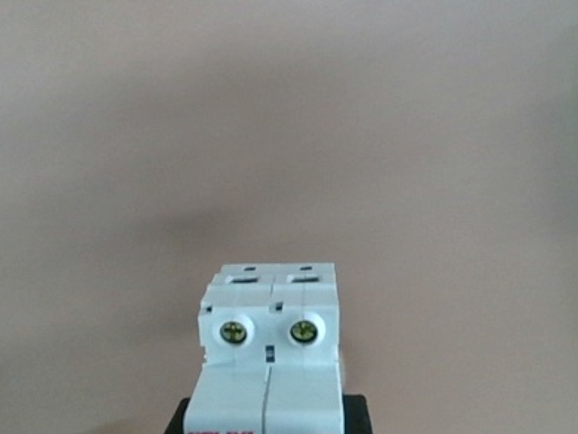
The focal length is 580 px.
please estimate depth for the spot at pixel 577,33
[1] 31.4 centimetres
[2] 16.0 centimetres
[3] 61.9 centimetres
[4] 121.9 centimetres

1

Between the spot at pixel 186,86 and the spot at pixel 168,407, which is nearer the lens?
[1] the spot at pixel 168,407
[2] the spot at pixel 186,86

2

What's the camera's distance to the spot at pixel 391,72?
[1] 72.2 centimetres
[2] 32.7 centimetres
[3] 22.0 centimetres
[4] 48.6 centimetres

2

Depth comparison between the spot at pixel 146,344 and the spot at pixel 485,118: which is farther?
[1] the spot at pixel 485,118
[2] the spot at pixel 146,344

2

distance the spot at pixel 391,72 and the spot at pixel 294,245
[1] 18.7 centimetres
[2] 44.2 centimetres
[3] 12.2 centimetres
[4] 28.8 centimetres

3

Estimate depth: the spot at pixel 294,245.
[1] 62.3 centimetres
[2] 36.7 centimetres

2

